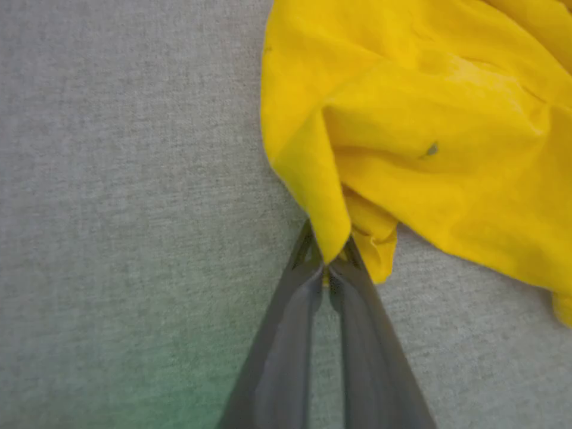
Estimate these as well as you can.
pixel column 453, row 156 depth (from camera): 8.5 centimetres
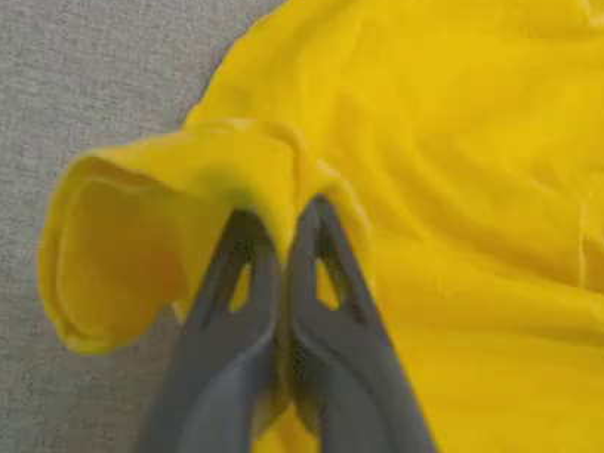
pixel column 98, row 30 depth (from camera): 21.2 centimetres
